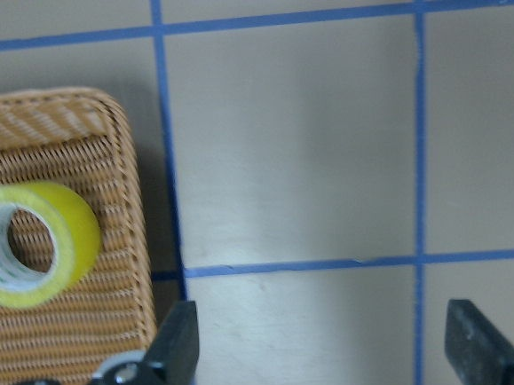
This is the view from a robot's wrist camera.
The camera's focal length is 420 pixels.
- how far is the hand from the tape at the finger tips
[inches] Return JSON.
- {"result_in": 11.4}
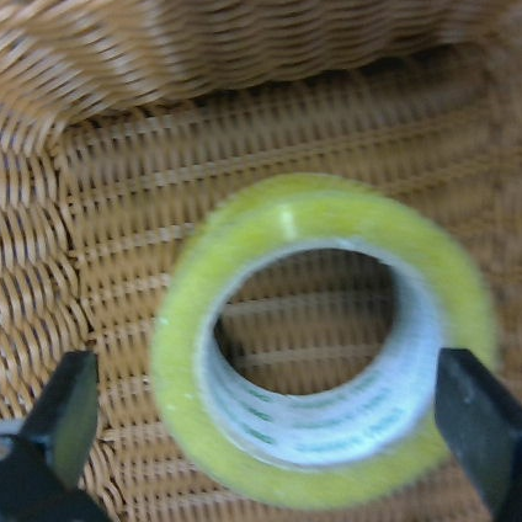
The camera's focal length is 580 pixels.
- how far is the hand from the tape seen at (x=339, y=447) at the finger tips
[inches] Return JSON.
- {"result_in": 2.3}
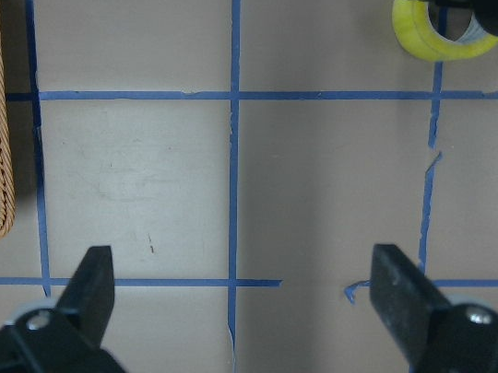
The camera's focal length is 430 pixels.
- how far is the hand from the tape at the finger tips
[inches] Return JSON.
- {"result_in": 15.6}
